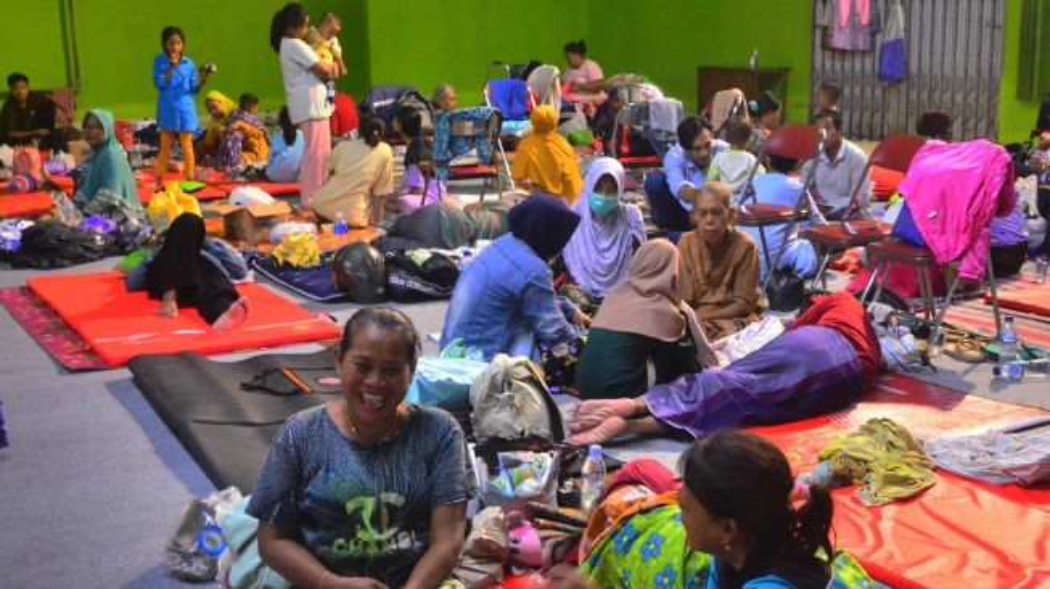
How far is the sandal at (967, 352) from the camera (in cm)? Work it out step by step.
Opposite edges: (945, 352), (984, 353)
Actual size ≈ 17.8 cm
Apparent size = sqrt((984 - 945)^2 + (353 - 352)^2) = 39 px
Focal length ≈ 1330 px
Distance = focal length * actual size / apparent size = 1330 * 17.8 / 39 = 607.0 cm
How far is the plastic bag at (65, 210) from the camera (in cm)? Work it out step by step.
Opposite edges: (52, 193), (77, 225)
Actual size ≈ 26.8 cm
Apparent size = sqrt((77 - 52)^2 + (225 - 193)^2) = 41 px
Distance = focal length * actual size / apparent size = 1330 * 26.8 / 41 = 869.4 cm
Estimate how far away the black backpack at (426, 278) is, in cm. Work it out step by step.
Opposite edges: (385, 274), (459, 274)
Actual size ≈ 39.6 cm
Apparent size = 459 - 385 = 74 px
Distance = focal length * actual size / apparent size = 1330 * 39.6 / 74 = 711.7 cm
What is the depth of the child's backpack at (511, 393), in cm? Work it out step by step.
Opposite edges: (470, 414), (561, 414)
Actual size ≈ 30.9 cm
Apparent size = 561 - 470 = 91 px
Distance = focal length * actual size / apparent size = 1330 * 30.9 / 91 = 451.6 cm
